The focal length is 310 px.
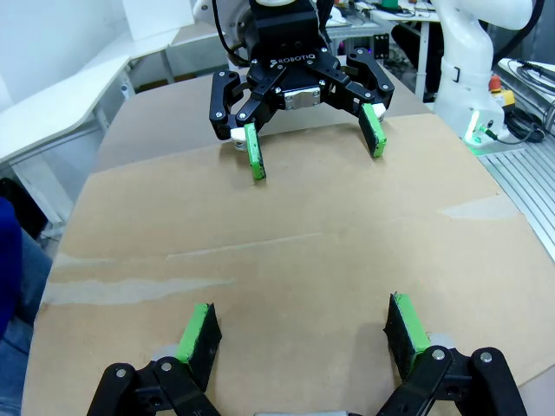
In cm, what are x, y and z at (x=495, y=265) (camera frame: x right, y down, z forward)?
(14.7, 3.3, 16.7)

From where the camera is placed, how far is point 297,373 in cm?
14.5

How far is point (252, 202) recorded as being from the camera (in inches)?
9.76

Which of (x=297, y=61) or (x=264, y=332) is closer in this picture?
(x=264, y=332)

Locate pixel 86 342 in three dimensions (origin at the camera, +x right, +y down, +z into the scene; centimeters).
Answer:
(-11.6, 8.0, 16.3)

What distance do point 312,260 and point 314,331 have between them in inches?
1.92

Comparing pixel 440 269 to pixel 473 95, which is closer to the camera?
pixel 440 269

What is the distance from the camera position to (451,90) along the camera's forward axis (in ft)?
1.590

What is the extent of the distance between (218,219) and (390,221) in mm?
125

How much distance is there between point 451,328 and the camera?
0.146 metres

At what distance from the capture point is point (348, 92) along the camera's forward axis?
0.254 meters

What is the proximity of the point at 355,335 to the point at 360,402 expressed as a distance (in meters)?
0.038

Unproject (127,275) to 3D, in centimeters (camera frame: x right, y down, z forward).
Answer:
(-9.9, 4.2, 20.1)

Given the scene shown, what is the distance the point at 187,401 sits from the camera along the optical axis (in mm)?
85

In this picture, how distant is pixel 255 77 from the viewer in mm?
257

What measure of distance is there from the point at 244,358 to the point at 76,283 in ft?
0.453

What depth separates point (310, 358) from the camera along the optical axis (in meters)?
0.150

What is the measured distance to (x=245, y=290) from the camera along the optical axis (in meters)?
0.186

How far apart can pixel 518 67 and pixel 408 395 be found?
833mm

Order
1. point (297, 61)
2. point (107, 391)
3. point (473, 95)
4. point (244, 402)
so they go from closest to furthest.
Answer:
point (107, 391), point (244, 402), point (297, 61), point (473, 95)

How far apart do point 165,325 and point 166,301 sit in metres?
0.018

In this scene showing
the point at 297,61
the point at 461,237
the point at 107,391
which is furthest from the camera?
the point at 297,61

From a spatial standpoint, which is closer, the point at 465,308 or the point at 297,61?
the point at 465,308
